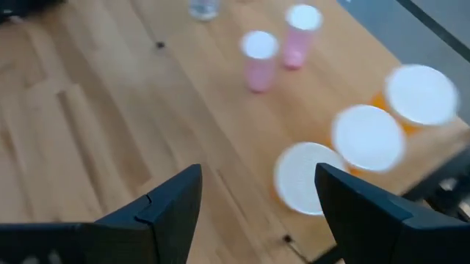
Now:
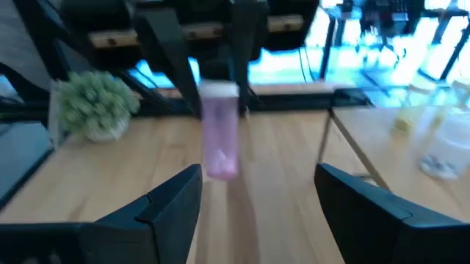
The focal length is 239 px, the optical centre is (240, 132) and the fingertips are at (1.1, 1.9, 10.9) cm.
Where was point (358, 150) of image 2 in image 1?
[137, 9]
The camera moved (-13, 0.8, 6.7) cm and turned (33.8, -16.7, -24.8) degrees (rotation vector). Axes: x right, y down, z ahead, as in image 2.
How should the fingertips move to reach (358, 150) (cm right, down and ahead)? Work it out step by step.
In image 1: (137, 9)
Lens distortion: small
Without the rotation = (137, 9) rotated by (-33.8, 16.7, 24.8) degrees = (242, 147)
Parallax in x = 242 - 358 = -116 px
Pixels from centre = 242 - 240 = 2 px
Depth = (focal length * move right - pixels from centre * move ahead) / parallax = (239 * (-13) - 2 * 6.7) / (-116) = (-3107 - 13.4) / (-116) = -3120.4 / (-116) = 26.9 cm
Right of the camera = (x - centre x) * depth / focal length = (358 - 240) * 26.9 / 239 = 13.3 cm
Down from the camera = (y - centre y) * depth / focal length = (150 - 132) * 26.9 / 239 = 2.0 cm
From the fingertips = (right, down, depth) - fingertips = (13.3, 2.0, 26.9) - (1.1, 1.9, 10.9) = (12.2, 0.1, 16.0) cm
Would closing now pinch that exact spot? no
